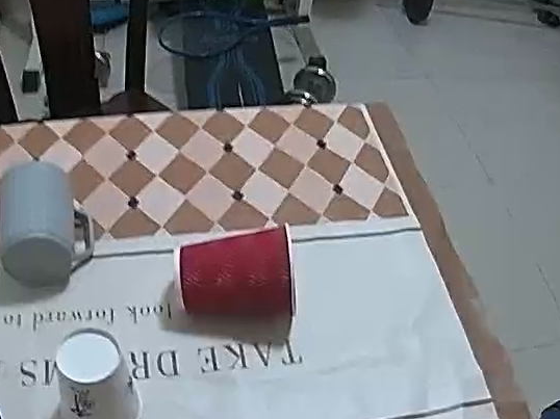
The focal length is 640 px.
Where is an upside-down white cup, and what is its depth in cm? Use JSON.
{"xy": [97, 385], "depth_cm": 45.2}
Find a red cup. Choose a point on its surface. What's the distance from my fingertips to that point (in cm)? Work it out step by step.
Where the fingertips would meet: pixel (274, 393), depth: about 12.9 cm
Red cup: pixel (237, 270), depth: about 56.2 cm
Forward = object depth - fingertip depth = 56.2 - 12.9 = 43.3 cm
Right of the fingertips: about -2.9 cm
Down from the fingertips: about 1.1 cm
Straight-line distance = sqrt(forward^2 + right^2 + down^2) = sqrt(43.3^2 + (-2.9)^2 + 1.1^2) = 43.4 cm
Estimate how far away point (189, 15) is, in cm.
204.9
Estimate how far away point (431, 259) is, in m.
0.675
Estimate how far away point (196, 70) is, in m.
1.888
